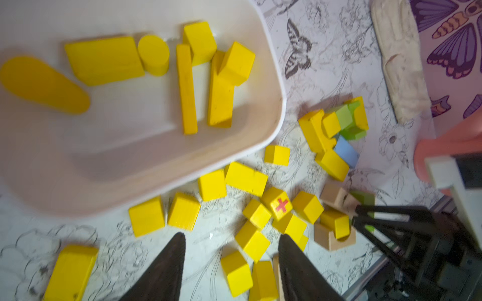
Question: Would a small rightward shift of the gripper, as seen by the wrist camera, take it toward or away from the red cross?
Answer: Toward.

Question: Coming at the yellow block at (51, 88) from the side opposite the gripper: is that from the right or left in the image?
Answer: Left.

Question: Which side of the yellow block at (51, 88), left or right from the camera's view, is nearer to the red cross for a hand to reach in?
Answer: Right.

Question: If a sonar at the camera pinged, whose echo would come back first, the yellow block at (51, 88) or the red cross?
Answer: The yellow block.

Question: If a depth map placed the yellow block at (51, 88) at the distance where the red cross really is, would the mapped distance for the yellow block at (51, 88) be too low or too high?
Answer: Too high.

